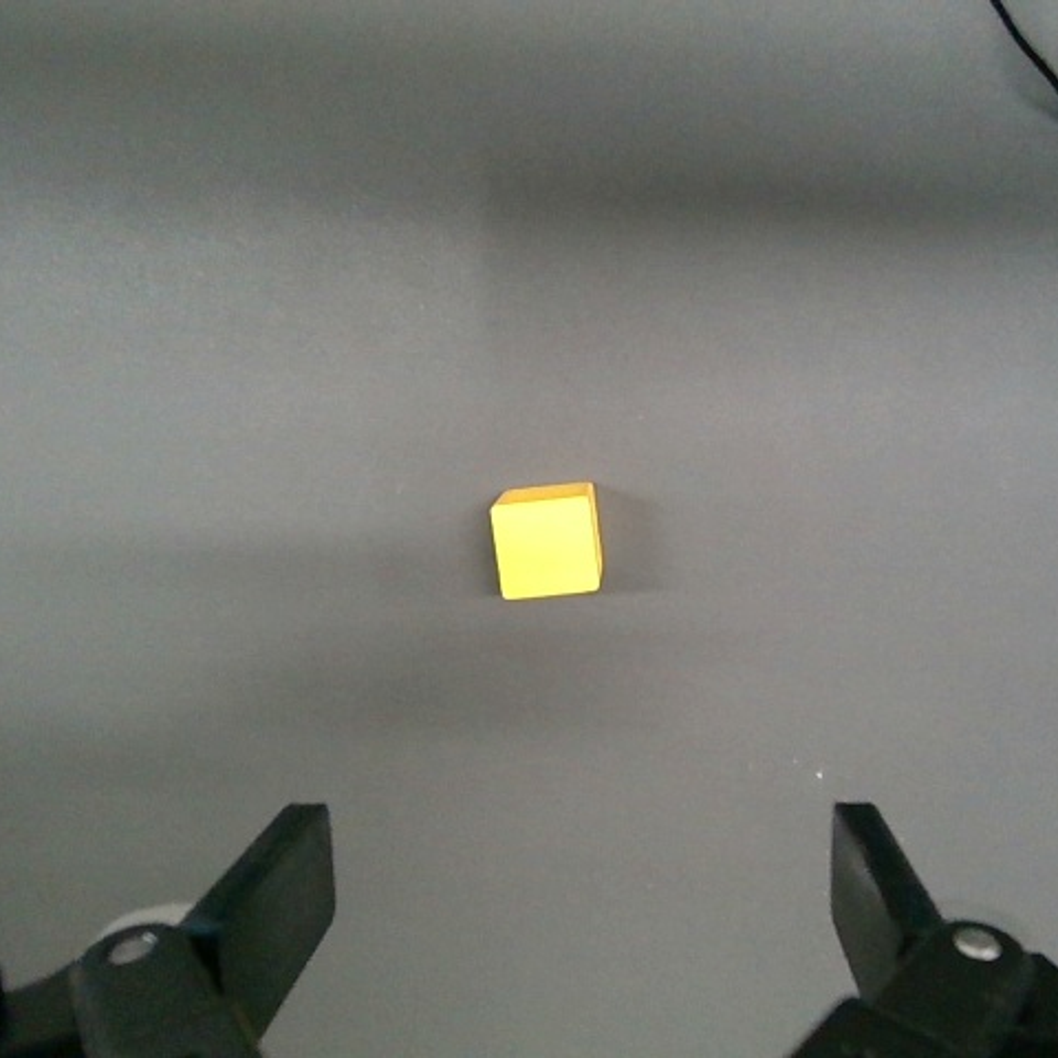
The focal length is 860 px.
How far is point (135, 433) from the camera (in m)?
0.47
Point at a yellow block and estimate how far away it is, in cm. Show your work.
Pixel: (543, 527)
Edges: (541, 488), (552, 595)
Size in pixels = sqrt((552 - 541)^2 + (595 - 488)^2) = 108 px
Physical size ≈ 5.5 cm
Distance = focal length * physical size / size in pixels = 860 * 5.5 / 108 = 43.8 cm
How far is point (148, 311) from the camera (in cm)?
46.1
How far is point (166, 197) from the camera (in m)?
0.45
